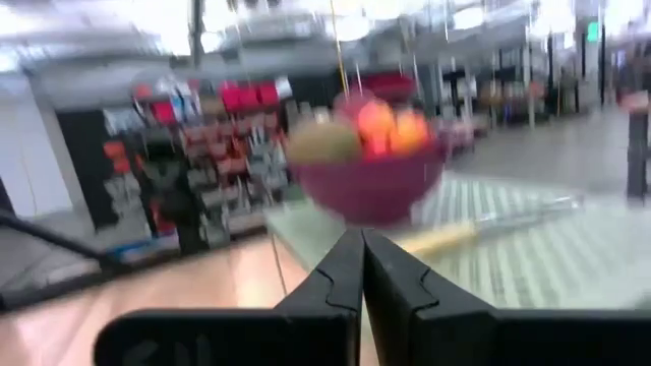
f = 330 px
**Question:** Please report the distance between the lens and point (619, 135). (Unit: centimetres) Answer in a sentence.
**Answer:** The range from the camera to point (619, 135) is 491.8 cm.

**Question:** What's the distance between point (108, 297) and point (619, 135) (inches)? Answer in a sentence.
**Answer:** In the real scene, point (108, 297) and point (619, 135) are separated by 256.8 in, point to point.

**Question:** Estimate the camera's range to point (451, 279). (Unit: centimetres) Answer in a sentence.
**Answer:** From the lens, point (451, 279) is about 19.4 cm away.

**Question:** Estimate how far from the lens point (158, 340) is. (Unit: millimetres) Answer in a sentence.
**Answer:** From the lens, point (158, 340) is about 36 mm away.

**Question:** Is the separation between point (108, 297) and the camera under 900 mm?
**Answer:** yes

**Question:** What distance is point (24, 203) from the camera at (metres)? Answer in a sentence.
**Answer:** The depth of point (24, 203) is 4.108 m.

